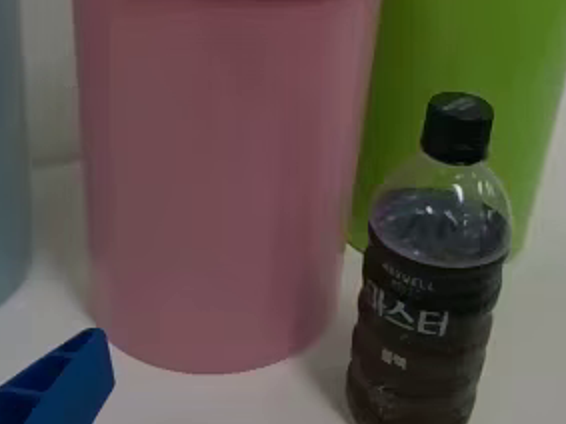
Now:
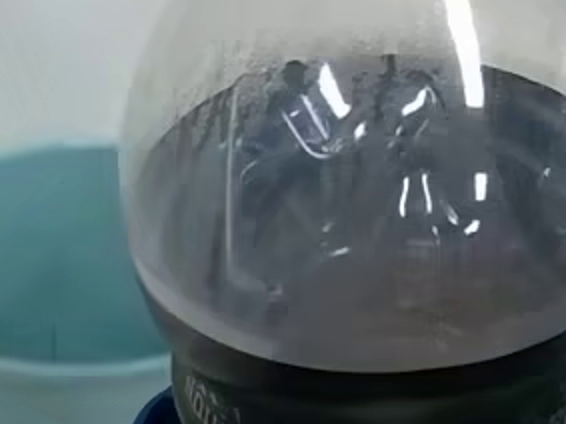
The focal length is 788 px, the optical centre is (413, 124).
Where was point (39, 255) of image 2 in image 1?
out of view
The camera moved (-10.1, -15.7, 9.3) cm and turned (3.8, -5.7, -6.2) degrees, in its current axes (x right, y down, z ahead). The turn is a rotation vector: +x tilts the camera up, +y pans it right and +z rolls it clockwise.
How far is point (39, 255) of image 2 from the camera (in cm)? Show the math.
In image 1: out of view, so can't triangulate
Estimated depth ≈ 37.9 cm
